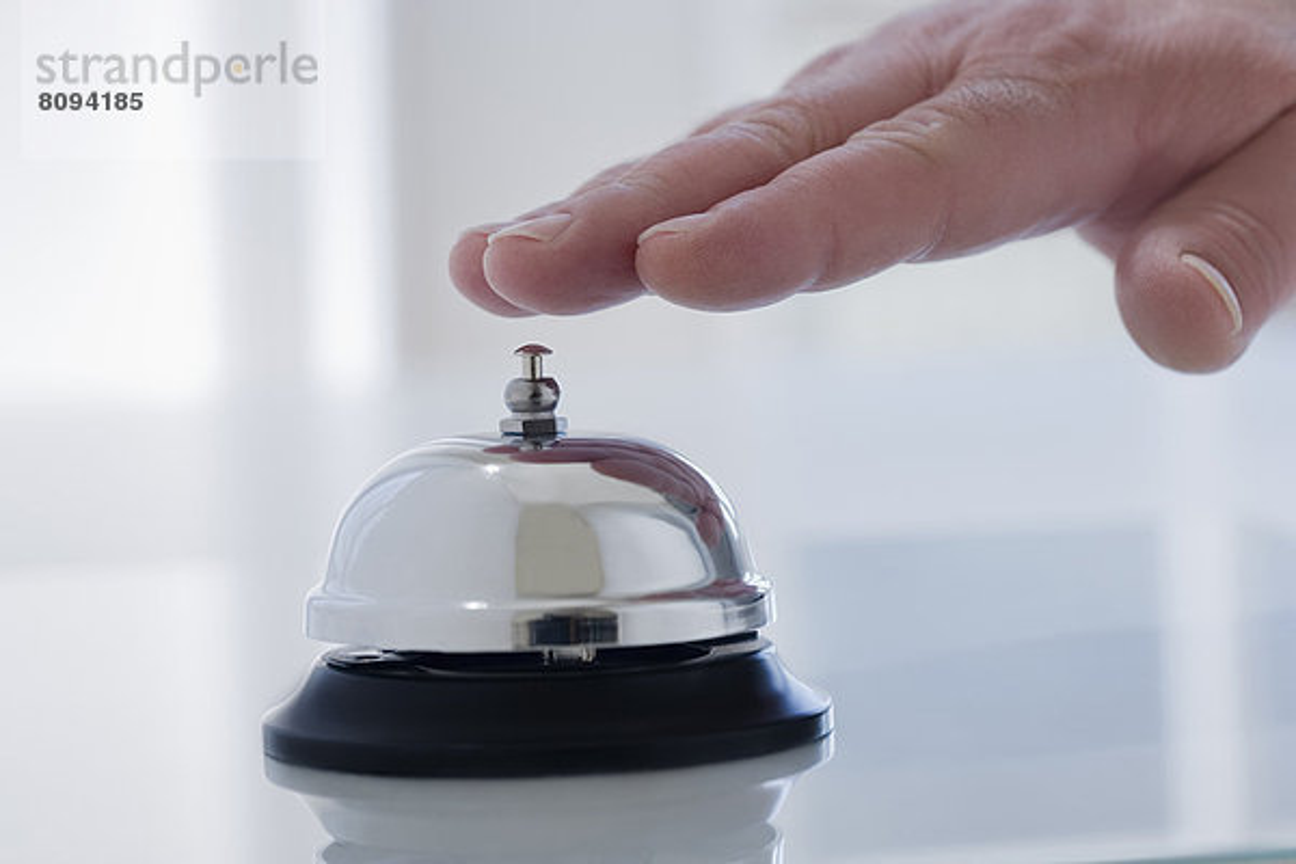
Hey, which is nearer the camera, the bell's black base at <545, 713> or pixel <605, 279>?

the bell's black base at <545, 713>

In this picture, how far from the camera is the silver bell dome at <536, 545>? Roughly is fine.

42 centimetres

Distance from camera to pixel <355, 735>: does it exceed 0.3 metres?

yes

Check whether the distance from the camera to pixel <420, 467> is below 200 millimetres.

no

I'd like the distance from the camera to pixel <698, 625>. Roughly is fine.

43 centimetres

